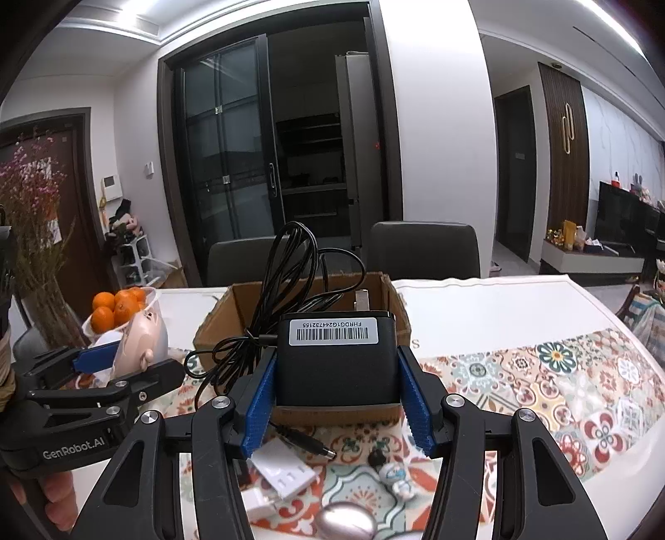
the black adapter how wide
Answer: 4.9 centimetres
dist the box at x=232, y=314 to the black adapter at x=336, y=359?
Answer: 30.0 centimetres
